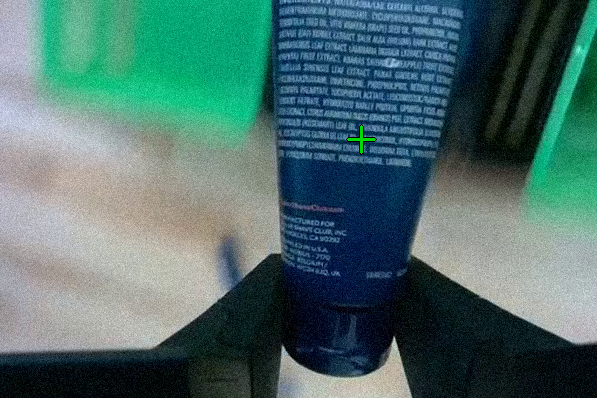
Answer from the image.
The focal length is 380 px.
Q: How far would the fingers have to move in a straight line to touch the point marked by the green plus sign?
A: approximately 2.1 in
